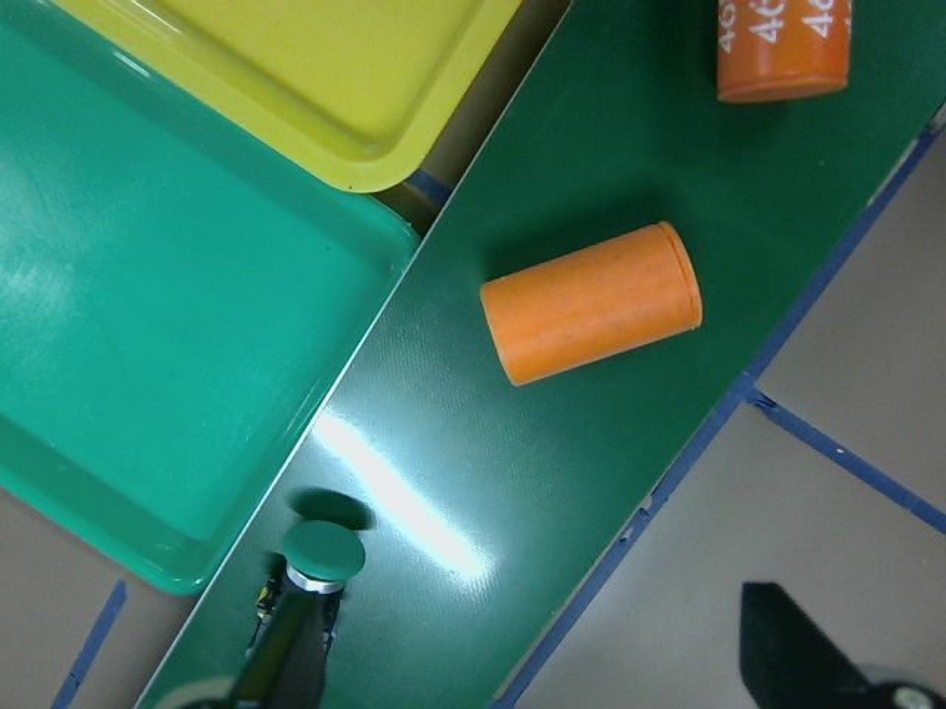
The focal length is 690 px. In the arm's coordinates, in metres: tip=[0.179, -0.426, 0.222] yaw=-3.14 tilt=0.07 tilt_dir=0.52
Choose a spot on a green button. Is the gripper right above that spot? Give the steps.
Green button: pixel (322, 550)
Spot straight below the gripper: (523, 429)
Gap right in the image: about -0.094 m
Gap up in the image: about -0.055 m
Image right, in the arm's axes = (cos(yaw), sin(yaw)) = (cos(-3.14), sin(-3.14)) = (-1.000, -0.002)
Image up, in the arm's axes = (-sin(yaw), cos(yaw)) = (0.002, -1.000)
Move = gap right * image right + gap up * image up = -0.094 * (-1.000, -0.002) + (-0.055) * (0.002, -1.000) = (0.094, 0.055) m
Target = tip + move = (0.179, -0.426) + (0.094, 0.055) = (0.273, -0.371) m
Distance to move = sqrt(0.094^2 + 0.055^2) = 0.109 m
Lined up (within 0.02 m)? 0.109 >= 0.02, so no
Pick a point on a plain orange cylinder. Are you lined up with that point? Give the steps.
Plain orange cylinder: pixel (599, 302)
Spot straight below the gripper: (523, 429)
Gap right in the image: about 0.029 m
Gap up in the image: about 0.061 m
Image right, in the arm's axes = (cos(yaw), sin(yaw)) = (cos(-3.14), sin(-3.14)) = (-1.000, -0.002)
Image up, in the arm's axes = (-sin(yaw), cos(yaw)) = (0.002, -1.000)
Move = gap right * image right + gap up * image up = 0.029 * (-1.000, -0.002) + 0.061 * (0.002, -1.000) = (-0.029, -0.061) m
Target = tip + move = (0.179, -0.426) + (-0.029, -0.061) = (0.150, -0.487) m
Distance to move = sqrt((-0.029)^2 + (-0.061)^2) = 0.068 m
Lined up (within 0.02 m)? 0.068 >= 0.02, so no
